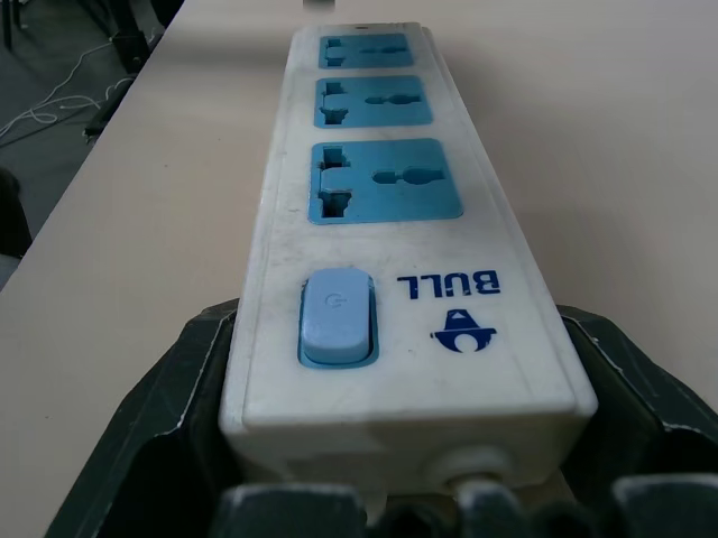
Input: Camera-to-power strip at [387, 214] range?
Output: 88mm
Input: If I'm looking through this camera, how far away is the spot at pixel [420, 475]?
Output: 70mm
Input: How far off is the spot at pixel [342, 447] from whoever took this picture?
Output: 63mm
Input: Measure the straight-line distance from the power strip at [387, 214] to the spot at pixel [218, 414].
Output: 48mm
